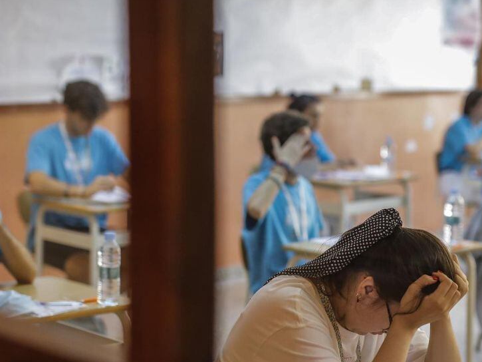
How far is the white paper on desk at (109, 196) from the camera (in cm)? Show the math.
Opposite edges: (92, 200), (127, 192)
Physical size ≈ 17.9 cm
Apparent size = √((127 − 92)² + (200 − 192)²) = 36 px
Focal length ≈ 850 px
Distance = focal length × physical size / apparent size = 850 × 17.9 / 36 = 422.6 cm
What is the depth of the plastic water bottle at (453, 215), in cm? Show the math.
Opposite edges: (454, 190), (452, 245)
Physical size ≈ 25.6 cm
Apparent size = √((454 − 452)² + (245 − 190)²) = 55 px
Distance = focal length × physical size / apparent size = 850 × 25.6 / 55 = 395.6 cm
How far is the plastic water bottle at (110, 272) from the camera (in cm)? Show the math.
Opposite edges: (109, 231), (109, 304)
Physical size ≈ 25.8 cm
Apparent size = 304 − 231 = 73 px
Distance = focal length × physical size / apparent size = 850 × 25.8 / 73 = 300.4 cm
